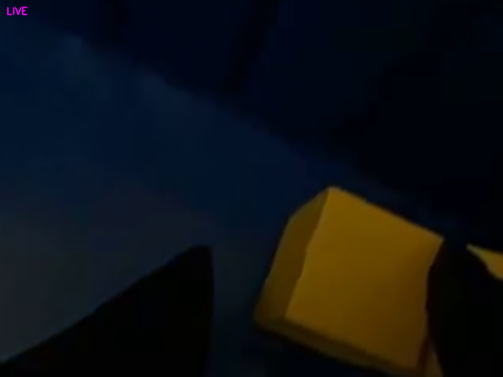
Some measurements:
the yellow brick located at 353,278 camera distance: 101 mm.
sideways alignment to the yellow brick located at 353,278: 6 mm right.
